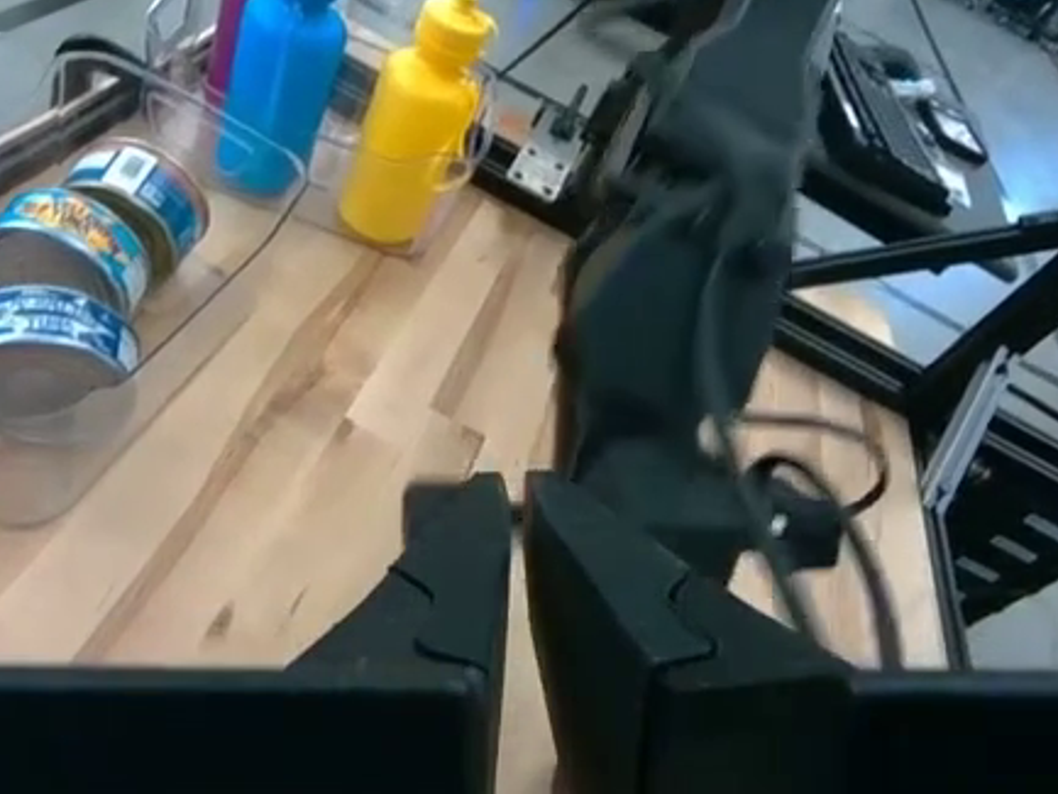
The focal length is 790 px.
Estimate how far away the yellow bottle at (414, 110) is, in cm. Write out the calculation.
True size ≈ 6.9 cm
Edges: (374, 98), (467, 128)
Size in pixels = √((467 − 374)² + (128 − 98)²) = 98 px
Distance = focal length × true size / size in pixels = 790 × 6.9 / 98 = 55.6 cm
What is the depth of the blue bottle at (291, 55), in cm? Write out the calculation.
True size ≈ 7.1 cm
Edges: (237, 46), (341, 65)
Size in pixels = √((341 − 237)² + (65 − 46)²) = 106 px
Distance = focal length × true size / size in pixels = 790 × 7.1 / 106 = 52.9 cm
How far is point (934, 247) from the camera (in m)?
0.64
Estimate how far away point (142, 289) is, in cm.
44.3
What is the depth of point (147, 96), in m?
0.63
